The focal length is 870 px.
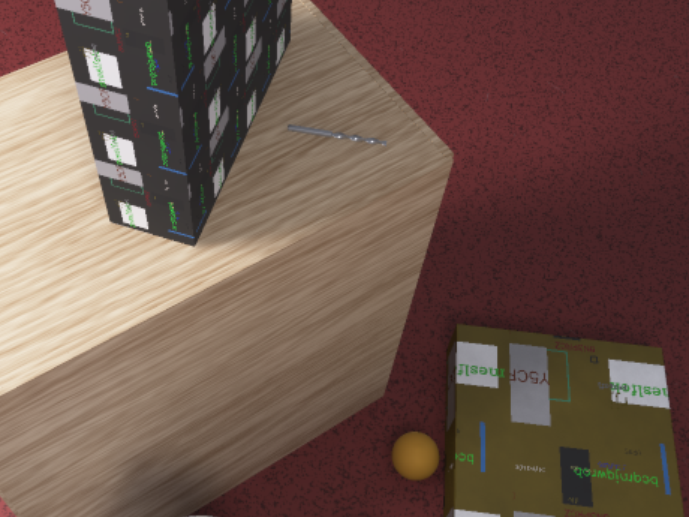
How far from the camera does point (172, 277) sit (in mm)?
478

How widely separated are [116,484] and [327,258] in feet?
0.766

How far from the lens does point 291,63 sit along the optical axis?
57.3cm

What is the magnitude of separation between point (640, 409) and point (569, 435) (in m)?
0.073

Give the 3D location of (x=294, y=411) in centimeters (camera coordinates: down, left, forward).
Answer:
(12.7, 4.2, 72.1)

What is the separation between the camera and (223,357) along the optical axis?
55.8cm

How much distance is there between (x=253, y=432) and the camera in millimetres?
701

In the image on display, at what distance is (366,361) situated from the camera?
734mm

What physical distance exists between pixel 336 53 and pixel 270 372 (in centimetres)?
22.9

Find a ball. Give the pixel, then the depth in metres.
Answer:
(415, 456), 0.769 metres

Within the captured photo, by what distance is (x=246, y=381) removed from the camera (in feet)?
2.003

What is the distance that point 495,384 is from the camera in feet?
2.618

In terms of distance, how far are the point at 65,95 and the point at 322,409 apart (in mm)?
360

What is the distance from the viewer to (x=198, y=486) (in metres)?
0.720

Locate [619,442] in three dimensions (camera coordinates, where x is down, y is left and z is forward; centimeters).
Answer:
(16.2, -24.1, 77.8)
